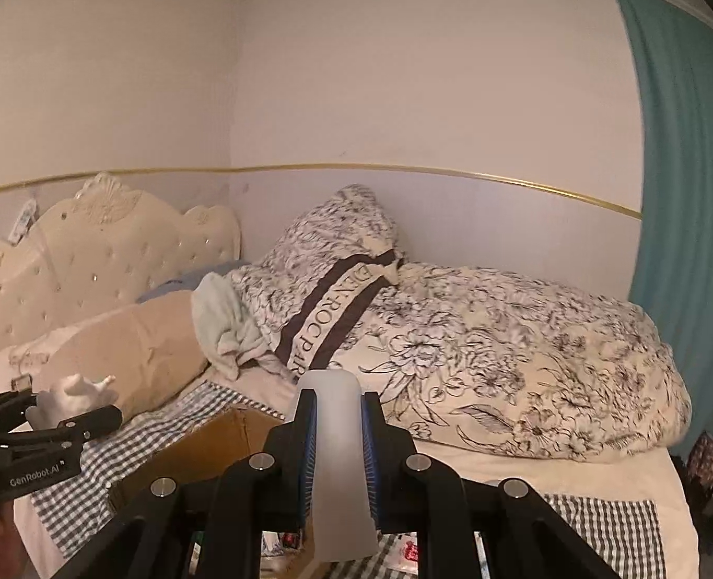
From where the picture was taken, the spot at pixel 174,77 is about 125 centimetres away.
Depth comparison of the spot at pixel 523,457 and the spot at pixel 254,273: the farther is the spot at pixel 254,273.
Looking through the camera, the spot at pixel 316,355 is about 65 centimetres away.
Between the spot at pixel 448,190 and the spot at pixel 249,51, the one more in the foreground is the spot at pixel 448,190.
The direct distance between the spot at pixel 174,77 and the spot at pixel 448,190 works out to 152 centimetres.
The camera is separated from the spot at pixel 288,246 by 101 centimetres.
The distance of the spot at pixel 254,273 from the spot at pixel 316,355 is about 34 centimetres.
